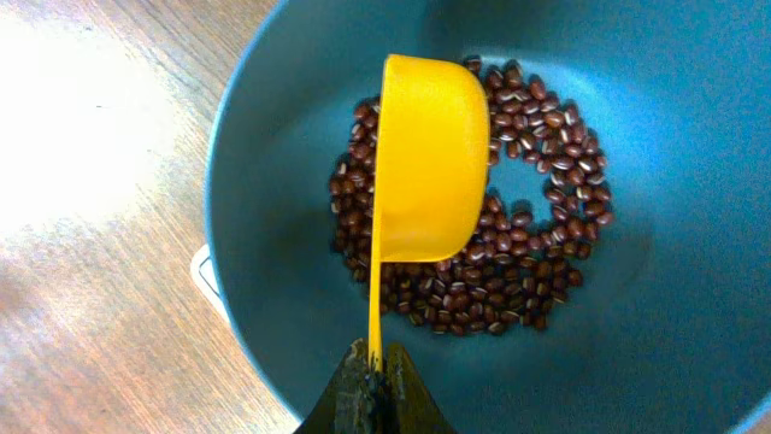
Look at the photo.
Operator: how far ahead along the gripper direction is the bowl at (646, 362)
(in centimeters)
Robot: 2.5
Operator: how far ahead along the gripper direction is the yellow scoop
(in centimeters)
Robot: 4.0
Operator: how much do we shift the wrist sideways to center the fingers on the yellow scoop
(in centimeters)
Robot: right: 1.5
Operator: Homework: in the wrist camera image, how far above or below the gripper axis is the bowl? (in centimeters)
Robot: down: 2.6
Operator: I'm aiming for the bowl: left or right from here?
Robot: right
